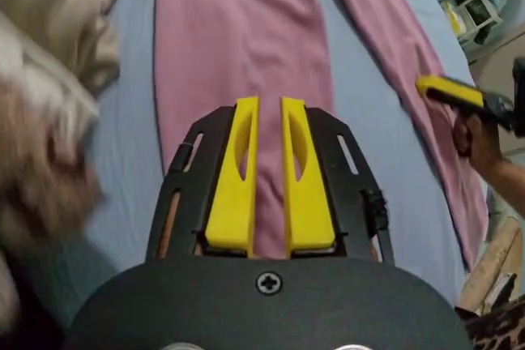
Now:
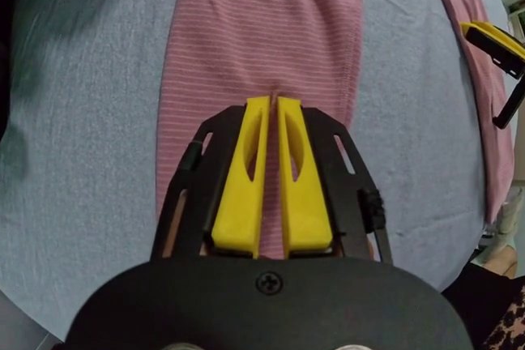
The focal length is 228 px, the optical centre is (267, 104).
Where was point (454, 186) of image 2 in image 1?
[433, 276]
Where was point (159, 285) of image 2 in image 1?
on the gripper
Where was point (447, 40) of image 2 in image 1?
[418, 165]
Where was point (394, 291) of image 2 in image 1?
on the gripper
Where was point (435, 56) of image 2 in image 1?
[408, 194]
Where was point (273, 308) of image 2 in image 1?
on the gripper
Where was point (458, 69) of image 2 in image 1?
[429, 186]
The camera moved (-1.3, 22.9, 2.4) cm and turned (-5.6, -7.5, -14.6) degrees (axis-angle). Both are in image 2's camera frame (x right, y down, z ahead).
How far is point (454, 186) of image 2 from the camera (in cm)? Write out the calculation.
In image 1: (433, 276)
Lens distortion: too large to triangulate
Estimated depth ≈ 23.6 cm
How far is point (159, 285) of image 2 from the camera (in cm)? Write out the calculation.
In image 1: it moves with the camera, so can't triangulate
Estimated depth ≈ 4.3 cm
